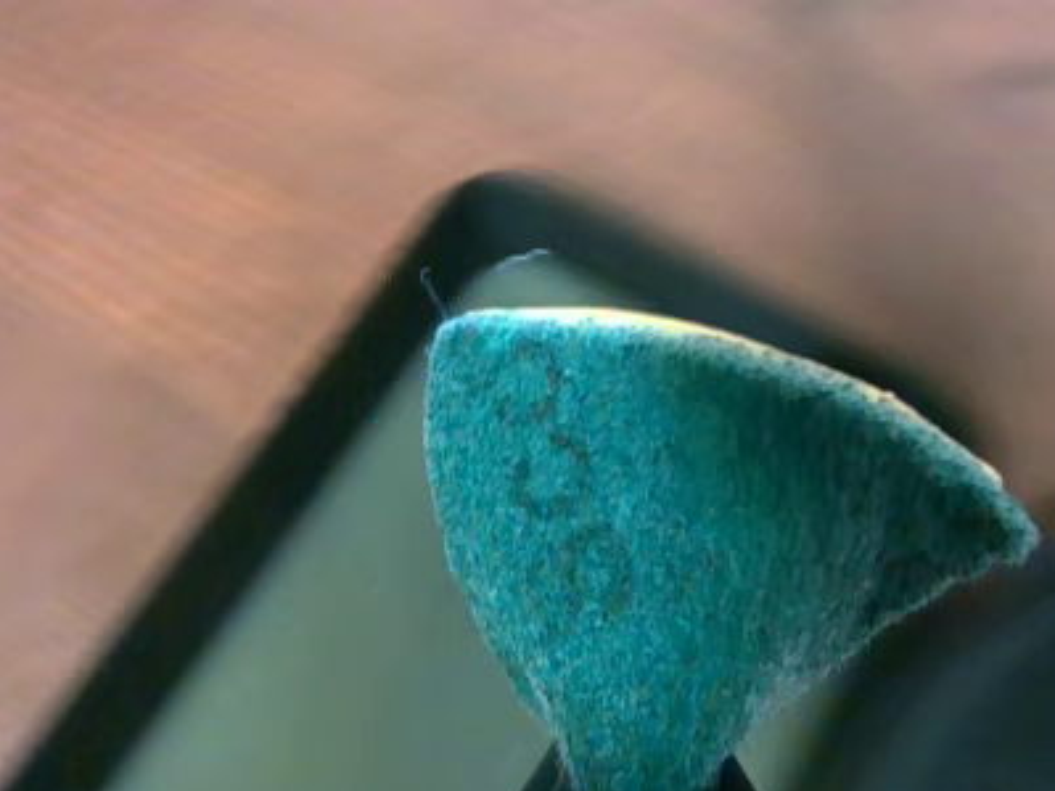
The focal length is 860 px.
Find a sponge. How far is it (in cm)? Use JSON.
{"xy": [712, 506], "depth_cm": 7.5}
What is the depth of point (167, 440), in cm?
28.9
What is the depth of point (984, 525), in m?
0.083
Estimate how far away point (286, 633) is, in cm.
26.7
